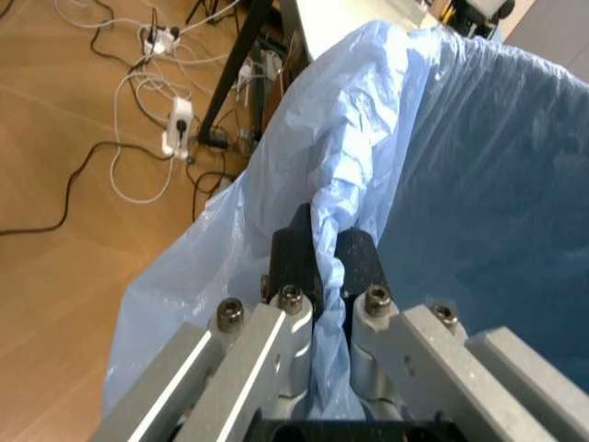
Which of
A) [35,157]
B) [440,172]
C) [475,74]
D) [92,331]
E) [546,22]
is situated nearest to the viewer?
[475,74]

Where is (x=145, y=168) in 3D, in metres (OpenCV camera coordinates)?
(-0.522, -0.142, 1.055)

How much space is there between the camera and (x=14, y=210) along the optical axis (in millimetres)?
779

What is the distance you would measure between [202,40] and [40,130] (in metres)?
0.958

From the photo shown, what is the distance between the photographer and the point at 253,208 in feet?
0.486

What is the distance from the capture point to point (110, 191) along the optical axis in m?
0.943

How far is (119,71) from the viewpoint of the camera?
3.996 feet

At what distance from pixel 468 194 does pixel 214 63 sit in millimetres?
1636

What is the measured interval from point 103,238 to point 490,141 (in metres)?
0.962

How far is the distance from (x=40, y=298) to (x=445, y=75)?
0.912 metres

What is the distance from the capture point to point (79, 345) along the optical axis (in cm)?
71.0

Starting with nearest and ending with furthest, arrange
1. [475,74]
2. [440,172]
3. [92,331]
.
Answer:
[475,74] < [440,172] < [92,331]

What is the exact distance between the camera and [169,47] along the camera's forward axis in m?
1.417

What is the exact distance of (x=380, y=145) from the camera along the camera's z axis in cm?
11.9

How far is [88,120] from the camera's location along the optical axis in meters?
1.028

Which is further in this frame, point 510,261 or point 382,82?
point 510,261

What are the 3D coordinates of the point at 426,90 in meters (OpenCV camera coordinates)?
(0.074, -0.054, 0.163)

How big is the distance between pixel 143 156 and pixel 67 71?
0.369 m

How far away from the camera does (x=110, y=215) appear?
907mm

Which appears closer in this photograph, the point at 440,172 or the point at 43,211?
the point at 440,172

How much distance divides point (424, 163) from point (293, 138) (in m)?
0.104

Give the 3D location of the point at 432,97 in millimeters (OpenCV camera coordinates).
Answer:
(78, -52, 166)

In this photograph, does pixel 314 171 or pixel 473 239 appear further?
pixel 473 239
